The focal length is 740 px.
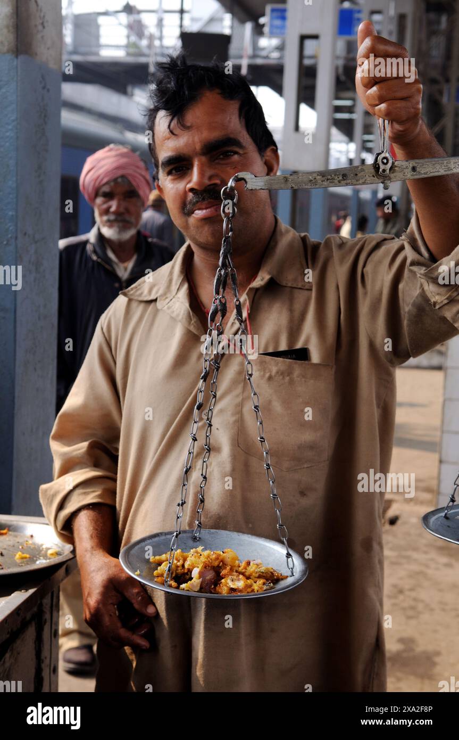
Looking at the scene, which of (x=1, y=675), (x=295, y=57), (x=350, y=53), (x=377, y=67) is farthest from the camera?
(x=350, y=53)

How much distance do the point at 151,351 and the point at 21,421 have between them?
0.97 m

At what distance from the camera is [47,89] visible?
2.80 meters

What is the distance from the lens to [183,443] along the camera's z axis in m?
1.94

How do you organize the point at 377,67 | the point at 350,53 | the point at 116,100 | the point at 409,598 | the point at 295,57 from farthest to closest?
the point at 116,100
the point at 350,53
the point at 295,57
the point at 409,598
the point at 377,67

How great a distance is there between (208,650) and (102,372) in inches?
32.9

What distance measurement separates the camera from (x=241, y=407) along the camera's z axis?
1881 mm

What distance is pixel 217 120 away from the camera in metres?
1.95

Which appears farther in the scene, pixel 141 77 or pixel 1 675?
pixel 141 77

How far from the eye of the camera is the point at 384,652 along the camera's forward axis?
6.24ft

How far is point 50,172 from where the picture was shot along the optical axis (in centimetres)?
290

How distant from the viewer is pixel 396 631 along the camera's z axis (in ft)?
13.2

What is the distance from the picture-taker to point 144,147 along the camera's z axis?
13.5 metres

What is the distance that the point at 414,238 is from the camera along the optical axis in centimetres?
167

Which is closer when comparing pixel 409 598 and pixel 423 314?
pixel 423 314

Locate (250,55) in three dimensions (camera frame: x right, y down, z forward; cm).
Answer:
(44, -655, 1538)

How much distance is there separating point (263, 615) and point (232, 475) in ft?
1.15

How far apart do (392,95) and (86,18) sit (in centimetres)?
1650

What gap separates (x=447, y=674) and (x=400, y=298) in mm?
2582

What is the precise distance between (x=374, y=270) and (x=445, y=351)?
378 centimetres

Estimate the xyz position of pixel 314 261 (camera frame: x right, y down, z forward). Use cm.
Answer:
(23, -30, 201)

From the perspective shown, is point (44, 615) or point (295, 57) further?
point (295, 57)

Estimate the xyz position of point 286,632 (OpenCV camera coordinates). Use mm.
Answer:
(142, 651, 1828)
